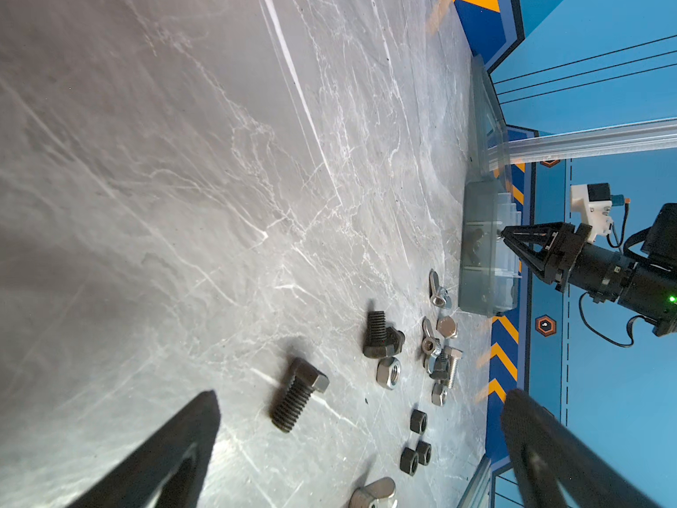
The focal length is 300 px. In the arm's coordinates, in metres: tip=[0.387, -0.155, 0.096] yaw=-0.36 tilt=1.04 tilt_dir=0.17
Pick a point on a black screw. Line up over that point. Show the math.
Black screw: at (309, 380)
Where the gripper would land: (214, 353)
Gap right in the image ≈ 0.044 m
Gap up in the image ≈ -0.024 m
Image right, in the arm's axes = (cos(yaw), sin(yaw)) = (cos(-0.36), sin(-0.36)) = (0.936, -0.352)
Image up, in the arm's axes = (-sin(yaw), cos(yaw)) = (0.352, 0.936)
Move = gap right × image right + gap up × image up = 0.044 × (0.936, -0.352) + (-0.024) × (0.352, 0.936) = (0.033, -0.038) m
Target = tip + move = (0.387, -0.155) + (0.033, -0.038) = (0.420, -0.193) m
Distance to move = √(0.033² + (-0.038)²) = 0.050 m
Lined up before moving (within 0.02 m)? 0.050 ≥ 0.02, so no
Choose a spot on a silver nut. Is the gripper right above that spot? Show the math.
Silver nut: at (388, 371)
Where the gripper would land: (214, 353)
Gap right in the image ≈ 0.151 m
Gap up in the image ≈ -0.060 m
Image right, in the arm's axes = (cos(yaw), sin(yaw)) = (cos(-0.36), sin(-0.36)) = (0.936, -0.352)
Image up, in the arm's axes = (-sin(yaw), cos(yaw)) = (0.352, 0.936)
Move = gap right × image right + gap up × image up = 0.151 × (0.936, -0.352) + (-0.060) × (0.352, 0.936) = (0.120, -0.109) m
Target = tip + move = (0.387, -0.155) + (0.120, -0.109) = (0.507, -0.264) m
Distance to move = √(0.120² + (-0.109)²) = 0.162 m
Lined up (within 0.02 m)? 0.162 ≥ 0.02, so no
